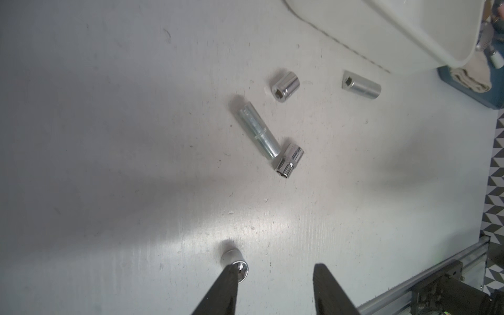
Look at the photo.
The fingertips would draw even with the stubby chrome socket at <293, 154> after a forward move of 10.0 centimetres.
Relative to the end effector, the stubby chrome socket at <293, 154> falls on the right.
